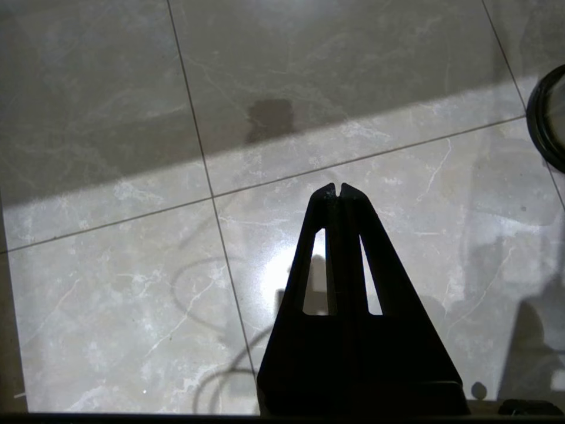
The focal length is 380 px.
how far away is the spot at pixel <198, 221> from the camera in this shot
Answer in centimeters. A rough figure will do. Just the number.
70
For the spot at pixel <529, 258> and the spot at pixel <40, 120>, which is farther from the camera?
spot at pixel <40, 120>
How far away does the spot at pixel <465, 242> sit from the point where this was shot (centimeters)? A rough figure will do. Just the number.
66
Depth to the spot at pixel <349, 30>, please. Answer in centimeters. A rough figure will do. Just the number.
77
How far is the spot at pixel <349, 30> away from the spot at pixel <198, 221> (centimeters)? A rough figure will do. Just the number.
48
